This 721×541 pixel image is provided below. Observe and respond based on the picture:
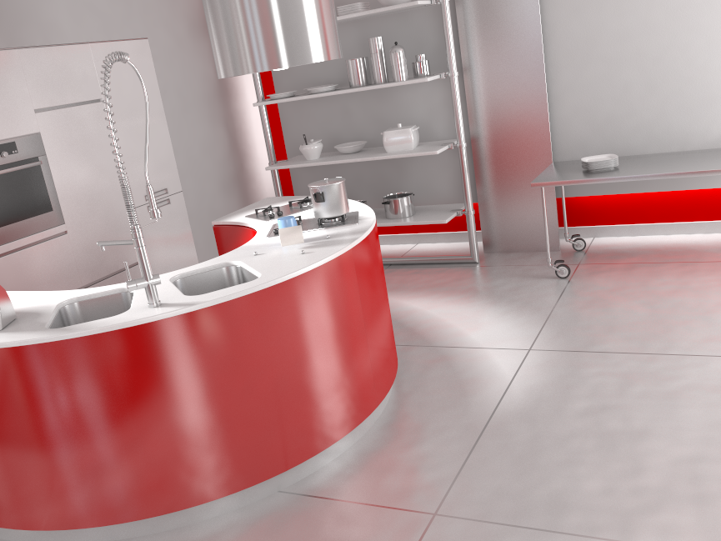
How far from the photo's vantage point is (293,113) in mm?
6330

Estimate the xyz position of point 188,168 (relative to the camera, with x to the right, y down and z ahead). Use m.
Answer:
(-1.38, -0.81, 5.91)

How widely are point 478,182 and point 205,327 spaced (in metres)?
3.49

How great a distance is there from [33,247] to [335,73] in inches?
109

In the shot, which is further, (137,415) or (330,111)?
(330,111)

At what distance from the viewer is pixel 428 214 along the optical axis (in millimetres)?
5683

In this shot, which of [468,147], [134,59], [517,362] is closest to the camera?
[517,362]

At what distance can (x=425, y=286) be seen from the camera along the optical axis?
17.5 feet

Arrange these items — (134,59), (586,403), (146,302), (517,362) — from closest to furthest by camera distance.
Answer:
1. (146,302)
2. (586,403)
3. (517,362)
4. (134,59)

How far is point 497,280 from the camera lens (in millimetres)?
5213

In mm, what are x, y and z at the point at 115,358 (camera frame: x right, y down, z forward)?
(-881, 318, 2642)

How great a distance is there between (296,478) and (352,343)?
62 centimetres

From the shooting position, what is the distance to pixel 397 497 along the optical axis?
287cm

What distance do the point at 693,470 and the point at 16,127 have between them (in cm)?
409

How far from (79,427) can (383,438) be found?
1.31m

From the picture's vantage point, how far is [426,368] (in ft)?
13.1

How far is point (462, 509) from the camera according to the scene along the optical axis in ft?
8.95

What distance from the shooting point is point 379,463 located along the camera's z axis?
3127 mm

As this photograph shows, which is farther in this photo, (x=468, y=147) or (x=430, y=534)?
(x=468, y=147)

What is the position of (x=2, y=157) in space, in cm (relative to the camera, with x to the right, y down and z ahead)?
(-214, -68, 439)

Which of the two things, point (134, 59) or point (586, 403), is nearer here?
point (586, 403)

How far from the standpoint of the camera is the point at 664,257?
16.8ft

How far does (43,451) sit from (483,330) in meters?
2.53
